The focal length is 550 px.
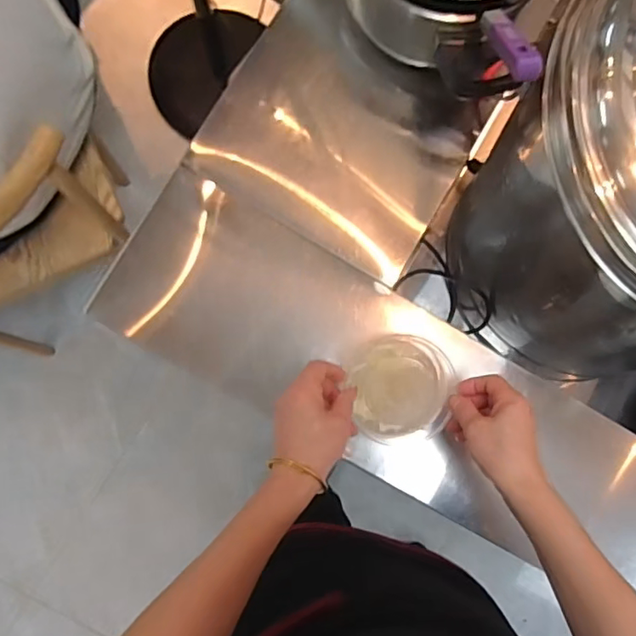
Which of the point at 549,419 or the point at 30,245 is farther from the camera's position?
the point at 30,245

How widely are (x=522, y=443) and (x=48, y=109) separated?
0.80 m

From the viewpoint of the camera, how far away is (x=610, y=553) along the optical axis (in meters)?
0.59

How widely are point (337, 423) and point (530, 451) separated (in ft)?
0.57

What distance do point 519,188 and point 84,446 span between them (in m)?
1.20

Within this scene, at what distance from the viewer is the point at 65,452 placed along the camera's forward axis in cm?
139.3

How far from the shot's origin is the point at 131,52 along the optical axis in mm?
1528

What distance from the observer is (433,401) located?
575mm

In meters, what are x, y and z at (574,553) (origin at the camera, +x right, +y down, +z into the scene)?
(0.204, 0.189, 0.389)

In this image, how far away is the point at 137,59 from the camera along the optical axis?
152.7cm

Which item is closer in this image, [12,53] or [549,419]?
[549,419]

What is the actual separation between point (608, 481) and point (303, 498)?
0.40 m

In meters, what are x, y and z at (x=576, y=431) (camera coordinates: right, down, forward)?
(0.324, 0.144, 0.632)

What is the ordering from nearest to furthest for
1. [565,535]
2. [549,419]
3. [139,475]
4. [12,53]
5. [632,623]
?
[632,623], [565,535], [549,419], [12,53], [139,475]

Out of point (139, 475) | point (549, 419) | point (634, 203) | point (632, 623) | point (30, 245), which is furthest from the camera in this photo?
point (139, 475)

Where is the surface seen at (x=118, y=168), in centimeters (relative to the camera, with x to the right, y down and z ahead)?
(-47.4, -34.7, 151.3)

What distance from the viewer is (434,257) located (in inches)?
36.74

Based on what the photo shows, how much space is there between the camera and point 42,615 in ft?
4.58

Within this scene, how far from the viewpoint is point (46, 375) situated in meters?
1.40

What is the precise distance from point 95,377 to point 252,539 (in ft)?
3.67

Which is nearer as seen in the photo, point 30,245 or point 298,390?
point 298,390

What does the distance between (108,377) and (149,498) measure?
0.33 metres

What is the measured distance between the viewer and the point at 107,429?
4.676 feet
